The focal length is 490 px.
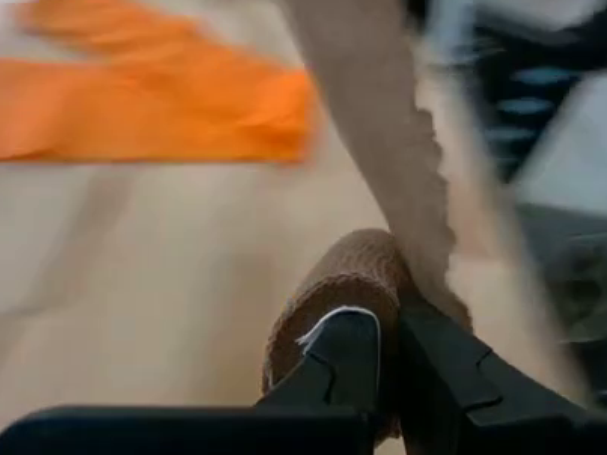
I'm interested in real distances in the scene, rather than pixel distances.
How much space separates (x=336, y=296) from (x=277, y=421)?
0.206 feet

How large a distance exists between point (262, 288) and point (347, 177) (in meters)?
0.112

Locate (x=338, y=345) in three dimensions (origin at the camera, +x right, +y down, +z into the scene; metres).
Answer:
(0.006, 0.019, 0.076)

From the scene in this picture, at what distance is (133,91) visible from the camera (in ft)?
1.062

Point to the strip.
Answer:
(359, 122)

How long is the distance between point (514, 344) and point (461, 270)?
0.050 m

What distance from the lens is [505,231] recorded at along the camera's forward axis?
12.26 inches

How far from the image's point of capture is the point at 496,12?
1.970ft

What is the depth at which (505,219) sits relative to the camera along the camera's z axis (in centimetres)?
32.1

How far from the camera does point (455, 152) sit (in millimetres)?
367

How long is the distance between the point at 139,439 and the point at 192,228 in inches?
8.70

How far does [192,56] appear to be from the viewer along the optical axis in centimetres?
37.3

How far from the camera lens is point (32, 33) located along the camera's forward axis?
347 mm

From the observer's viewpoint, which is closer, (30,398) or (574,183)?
(30,398)

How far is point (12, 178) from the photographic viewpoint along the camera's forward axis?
248 mm

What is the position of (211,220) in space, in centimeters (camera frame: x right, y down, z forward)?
(-4.8, -0.4, 25.9)

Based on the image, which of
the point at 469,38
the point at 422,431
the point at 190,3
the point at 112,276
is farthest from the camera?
the point at 469,38

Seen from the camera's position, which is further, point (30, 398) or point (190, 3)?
point (190, 3)
